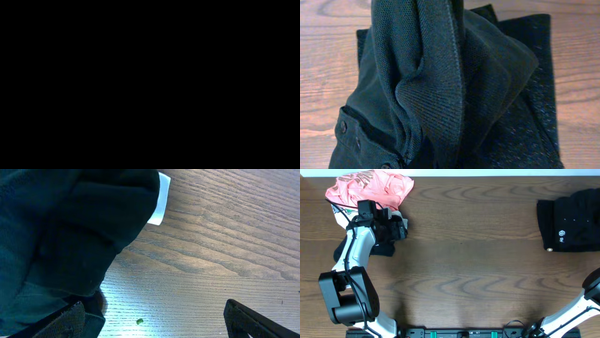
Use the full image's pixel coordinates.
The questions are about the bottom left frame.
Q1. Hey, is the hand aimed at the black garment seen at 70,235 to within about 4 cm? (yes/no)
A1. No.

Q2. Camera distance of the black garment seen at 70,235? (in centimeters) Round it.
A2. 12

